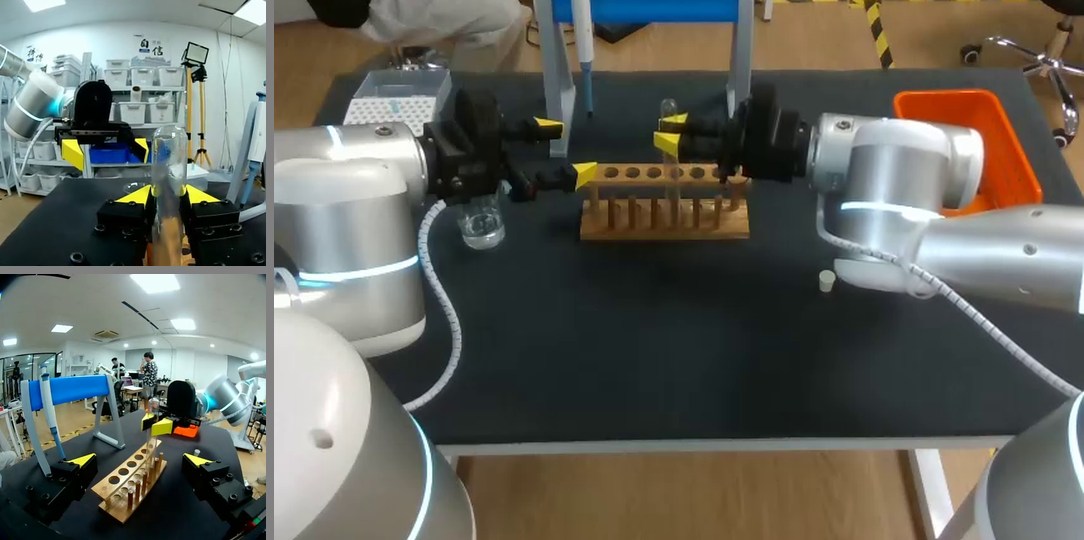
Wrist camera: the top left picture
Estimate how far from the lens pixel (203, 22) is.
around 2.052 m
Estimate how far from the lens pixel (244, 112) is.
around 2.306 m
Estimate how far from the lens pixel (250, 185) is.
around 0.209 m
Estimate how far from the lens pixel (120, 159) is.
around 1.779 m
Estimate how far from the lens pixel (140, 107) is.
around 1.706 m
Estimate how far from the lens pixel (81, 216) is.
around 0.370 m
